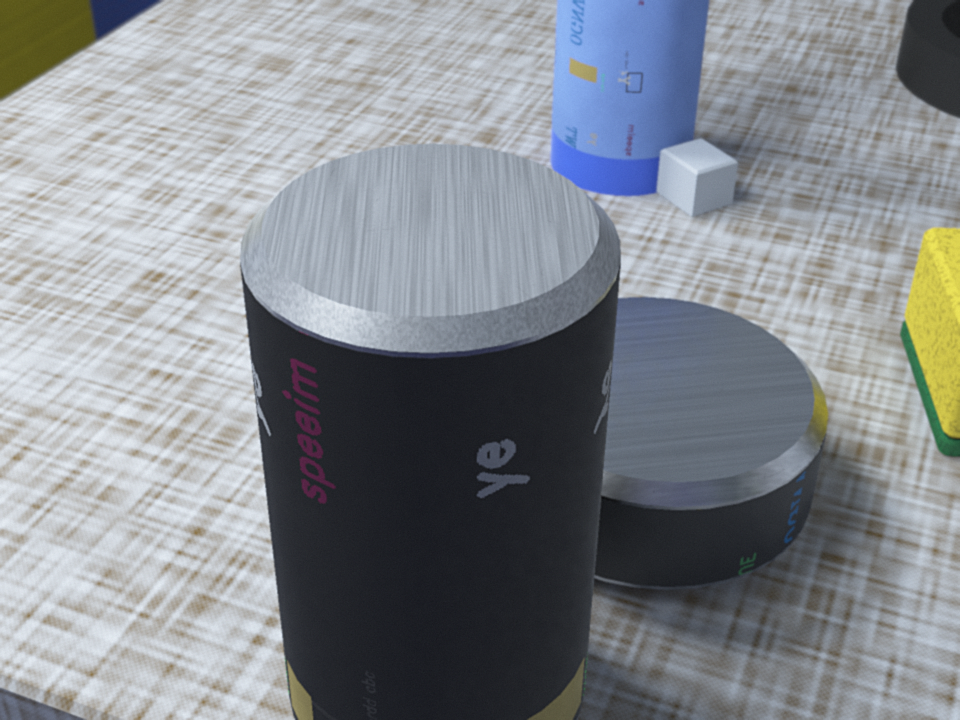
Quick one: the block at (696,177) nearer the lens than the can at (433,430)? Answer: Nope
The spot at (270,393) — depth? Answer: Around 23.0 cm
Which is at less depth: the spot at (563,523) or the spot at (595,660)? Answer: The spot at (563,523)
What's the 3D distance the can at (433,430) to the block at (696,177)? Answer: Around 27.2 cm
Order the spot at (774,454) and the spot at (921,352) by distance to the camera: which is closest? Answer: The spot at (774,454)
